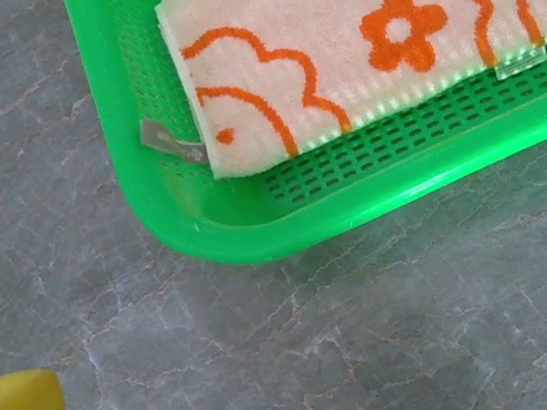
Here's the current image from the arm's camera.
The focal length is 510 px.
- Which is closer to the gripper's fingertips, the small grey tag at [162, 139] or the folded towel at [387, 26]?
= small grey tag
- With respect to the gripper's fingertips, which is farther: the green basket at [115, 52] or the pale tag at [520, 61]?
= pale tag
